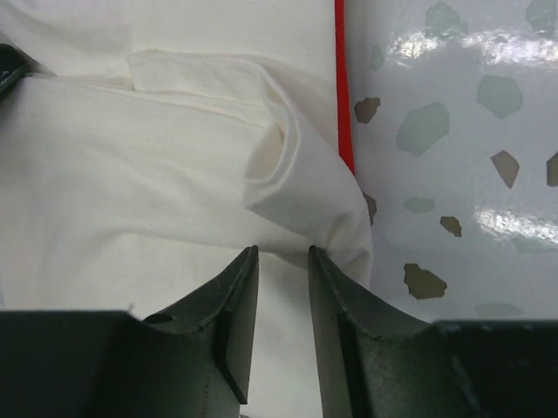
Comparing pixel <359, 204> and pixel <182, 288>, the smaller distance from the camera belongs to pixel <359, 204>.
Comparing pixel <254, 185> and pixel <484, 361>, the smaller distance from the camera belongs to pixel <484, 361>.
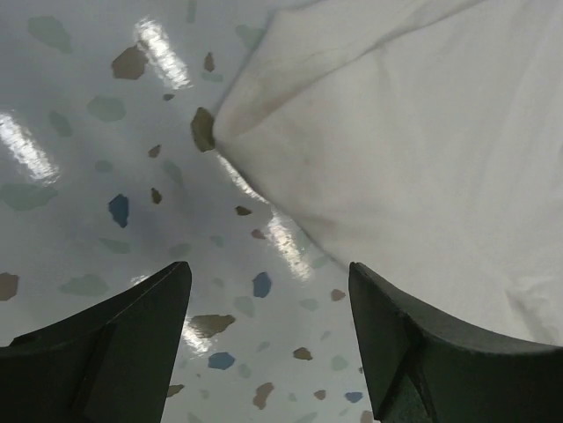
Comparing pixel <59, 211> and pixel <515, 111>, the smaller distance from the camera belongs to pixel <59, 211>.
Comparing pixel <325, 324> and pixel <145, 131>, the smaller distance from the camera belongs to pixel <145, 131>.
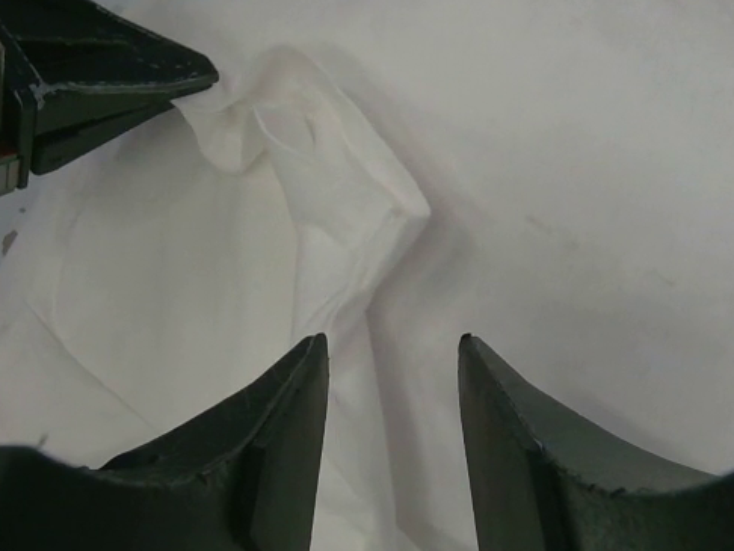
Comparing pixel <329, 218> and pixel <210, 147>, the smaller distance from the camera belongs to pixel <329, 218>.
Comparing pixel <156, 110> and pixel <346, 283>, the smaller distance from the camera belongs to pixel <346, 283>.
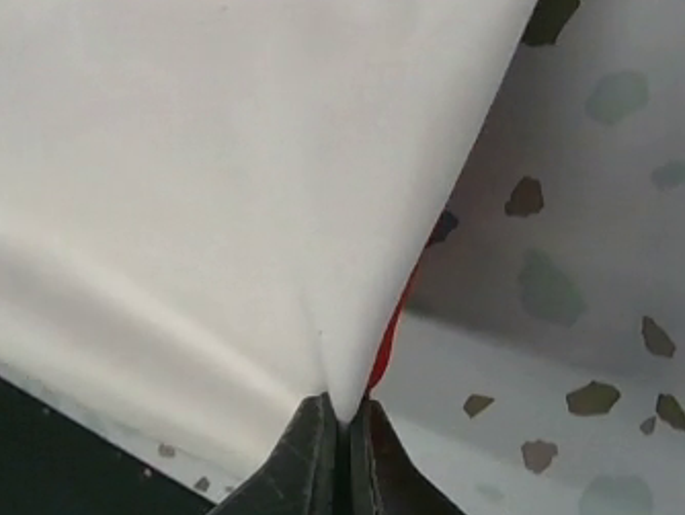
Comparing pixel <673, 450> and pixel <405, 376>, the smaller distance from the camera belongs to pixel <673, 450>.
